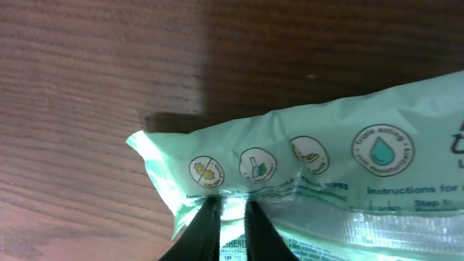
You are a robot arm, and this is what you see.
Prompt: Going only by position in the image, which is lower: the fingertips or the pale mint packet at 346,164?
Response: the fingertips

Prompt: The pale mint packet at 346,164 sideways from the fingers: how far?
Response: 1.5 inches right

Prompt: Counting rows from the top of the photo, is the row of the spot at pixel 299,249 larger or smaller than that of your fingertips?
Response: larger

